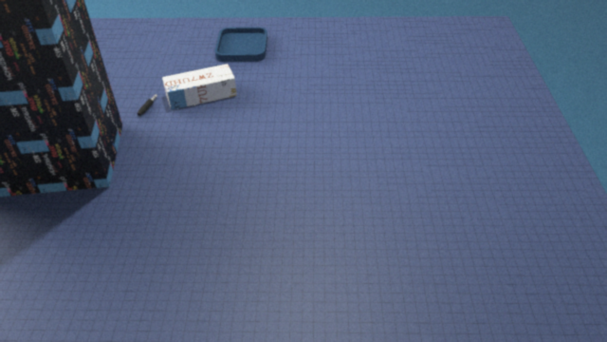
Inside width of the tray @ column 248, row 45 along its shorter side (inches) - 2.5 inches
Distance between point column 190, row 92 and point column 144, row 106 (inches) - 2.3 inches
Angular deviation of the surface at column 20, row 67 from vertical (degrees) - 0 deg
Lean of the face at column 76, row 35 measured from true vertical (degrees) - 0 deg
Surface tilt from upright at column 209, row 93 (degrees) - 0 deg
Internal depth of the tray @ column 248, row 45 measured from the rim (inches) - 0.3 inches
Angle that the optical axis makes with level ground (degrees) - 43 deg
